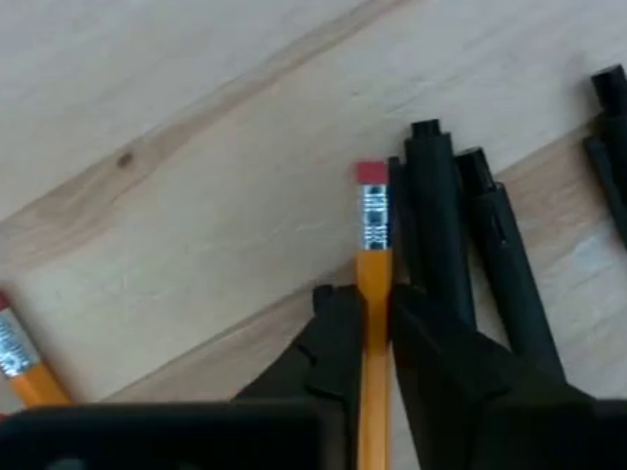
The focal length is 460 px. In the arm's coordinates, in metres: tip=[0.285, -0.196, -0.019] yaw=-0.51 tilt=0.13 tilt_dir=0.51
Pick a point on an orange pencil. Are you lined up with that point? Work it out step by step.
Orange pencil: pixel (370, 245)
Spot straight below the gripper: (373, 299)
Gap right in the image ~ -0.003 m
Gap up in the image ~ 0.017 m
Image right, in the arm's axes = (cos(yaw), sin(yaw)) = (cos(-0.51), sin(-0.51)) = (0.873, -0.488)
Image up, in the arm's axes = (-sin(yaw), cos(yaw)) = (0.488, 0.873)
Move = gap right * image right + gap up * image up = -0.003 * (0.873, -0.488) + 0.017 * (0.488, 0.873) = (0.006, 0.016) m
Goal = tip + move = (0.285, -0.196) + (0.006, 0.016) = (0.291, -0.180) m
Distance to move = sqrt(0.006**2 + 0.016**2) = 0.017 m
Lined up (within 0.02 m)? 0.017 < 0.02, so yes
